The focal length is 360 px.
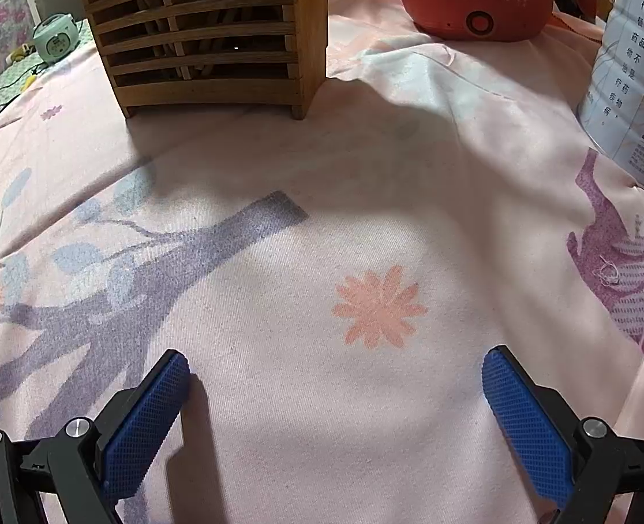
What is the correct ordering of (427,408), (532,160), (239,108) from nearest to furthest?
(427,408) → (532,160) → (239,108)

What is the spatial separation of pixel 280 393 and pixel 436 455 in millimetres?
53

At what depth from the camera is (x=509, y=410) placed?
85mm

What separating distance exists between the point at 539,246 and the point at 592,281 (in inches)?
1.20

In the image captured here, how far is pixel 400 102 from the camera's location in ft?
0.636

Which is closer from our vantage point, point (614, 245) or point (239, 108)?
point (614, 245)

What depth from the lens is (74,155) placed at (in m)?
0.195

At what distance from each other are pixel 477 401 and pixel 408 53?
0.802 feet

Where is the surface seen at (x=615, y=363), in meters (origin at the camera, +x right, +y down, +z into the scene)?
(0.115, 0.041, 0.101)

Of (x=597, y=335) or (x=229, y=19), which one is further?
(x=229, y=19)

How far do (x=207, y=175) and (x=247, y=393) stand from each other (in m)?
0.109

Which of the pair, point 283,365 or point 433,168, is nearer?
point 283,365

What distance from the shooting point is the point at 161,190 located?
0.165 meters

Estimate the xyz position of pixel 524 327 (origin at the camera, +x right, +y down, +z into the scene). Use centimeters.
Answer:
(7.4, 2.5, 11.4)

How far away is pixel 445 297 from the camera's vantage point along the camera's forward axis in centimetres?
12.3

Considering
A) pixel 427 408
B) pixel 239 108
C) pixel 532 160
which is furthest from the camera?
pixel 239 108

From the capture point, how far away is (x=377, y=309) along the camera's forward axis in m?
0.123

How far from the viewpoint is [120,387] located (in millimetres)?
109

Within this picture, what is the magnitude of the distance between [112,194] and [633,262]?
0.273m

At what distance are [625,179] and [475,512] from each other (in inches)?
8.00

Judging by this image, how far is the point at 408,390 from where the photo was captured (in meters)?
0.106

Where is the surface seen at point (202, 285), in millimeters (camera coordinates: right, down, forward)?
(-46, 9, 133)

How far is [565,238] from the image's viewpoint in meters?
0.135
